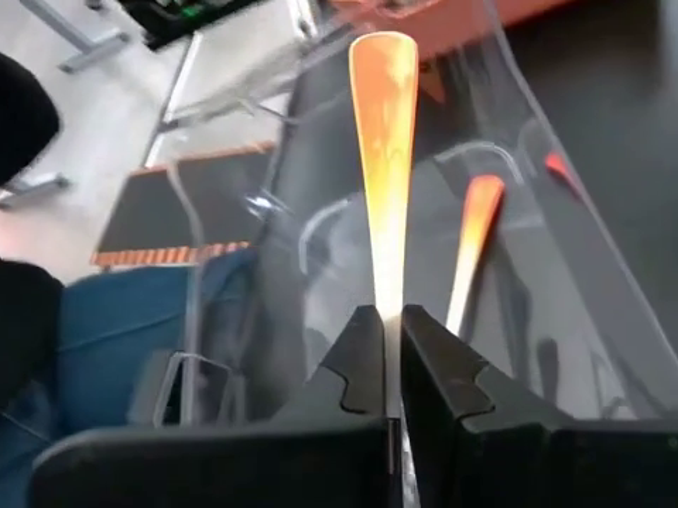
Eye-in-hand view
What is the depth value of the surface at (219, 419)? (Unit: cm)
About 26.7 centimeters.
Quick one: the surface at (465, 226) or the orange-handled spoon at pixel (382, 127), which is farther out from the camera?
The surface at (465, 226).
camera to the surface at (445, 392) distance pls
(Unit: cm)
About 6.6 centimeters.
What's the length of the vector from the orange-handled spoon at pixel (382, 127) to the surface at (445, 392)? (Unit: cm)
About 8.1 centimeters.
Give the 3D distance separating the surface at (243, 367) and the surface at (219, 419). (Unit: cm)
About 3.5 centimeters.
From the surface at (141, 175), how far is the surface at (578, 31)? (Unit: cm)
About 192.5 centimeters.
